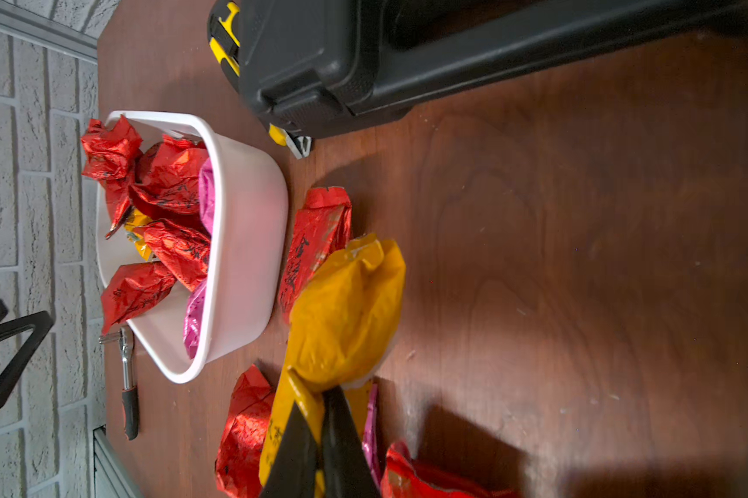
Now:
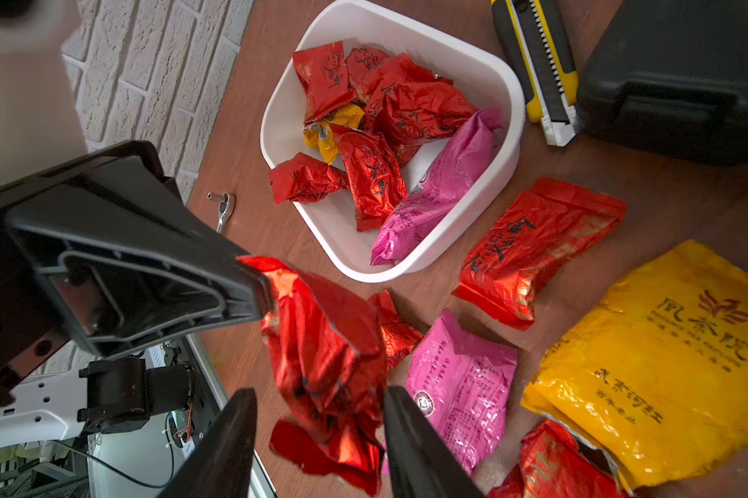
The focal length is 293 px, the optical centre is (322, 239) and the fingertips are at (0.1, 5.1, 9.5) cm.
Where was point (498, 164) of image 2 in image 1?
[218, 203]
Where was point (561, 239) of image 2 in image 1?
[317, 249]
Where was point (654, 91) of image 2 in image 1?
[277, 90]
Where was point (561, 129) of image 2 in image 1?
[299, 141]
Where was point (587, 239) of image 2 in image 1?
[331, 239]
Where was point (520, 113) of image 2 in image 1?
[212, 148]
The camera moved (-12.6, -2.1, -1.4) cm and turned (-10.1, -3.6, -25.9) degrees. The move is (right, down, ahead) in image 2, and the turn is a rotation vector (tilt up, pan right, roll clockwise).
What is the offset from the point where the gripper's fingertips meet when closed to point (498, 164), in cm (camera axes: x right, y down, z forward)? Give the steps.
In image 1: (218, 203)
Lens distortion: small
Without the rotation = (218, 203) rotated by (10.1, 3.6, 25.9) degrees = (272, 112)
Parallax in x = 272 - 498 = -226 px
Pixels from centre = 272 - 322 = -50 px
Depth = (focal length * move right - pixels from centre * move ahead) / parallax = (293 * (-12.6) - (-50) * (-1.4)) / (-226) = (-3691.8 - 70) / (-226) = -3761.8 / (-226) = 16.6 cm
Right of the camera: about 10.0 cm
Down from the camera: about -4.0 cm
Offset = (right, down, depth) - fingertips = (10.0, -4.0, 16.6) - (0.1, 5.1, 9.5) = (9.9, -9.1, 7.1) cm
If I closed now, would that point be between the fingertips? no
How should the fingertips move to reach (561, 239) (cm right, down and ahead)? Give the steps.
In image 1: (317, 249)
Lens distortion: small
Without the rotation = (317, 249) rotated by (10.1, 3.6, 25.9) degrees = (343, 200)
Parallax in x = 343 - 561 = -218 px
Pixels from centre = 343 - 322 = 21 px
Depth = (focal length * move right - pixels from centre * move ahead) / parallax = (293 * (-12.6) - 21 * (-1.4)) / (-218) = (-3691.8 - (-29.4)) / (-218) = -3662.4 / (-218) = 16.8 cm
Right of the camera = (x - centre x) * depth / focal length = (561 - 322) * 16.8 / 293 = 13.7 cm
Down from the camera = (y - centre y) * depth / focal length = (239 - 239) * 16.8 / 293 = 0.0 cm
Offset = (right, down, depth) - fingertips = (13.7, 0.0, 16.8) - (0.1, 5.1, 9.5) = (13.6, -5.1, 7.3) cm
If I closed now, would that point be between the fingertips? no
